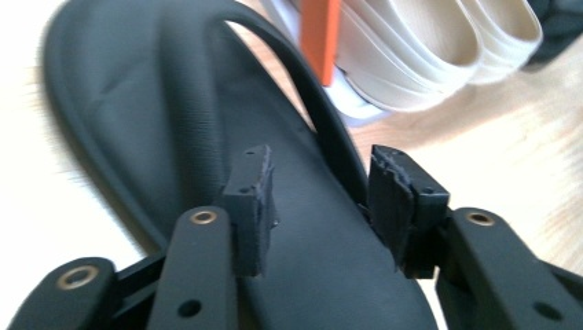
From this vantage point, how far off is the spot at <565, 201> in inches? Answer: 10.7
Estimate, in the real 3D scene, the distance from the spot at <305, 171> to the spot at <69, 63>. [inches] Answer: 5.5
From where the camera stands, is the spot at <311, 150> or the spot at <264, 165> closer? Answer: spot at <264, 165>
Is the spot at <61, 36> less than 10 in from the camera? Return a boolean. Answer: True
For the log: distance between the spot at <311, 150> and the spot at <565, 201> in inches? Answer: 10.2
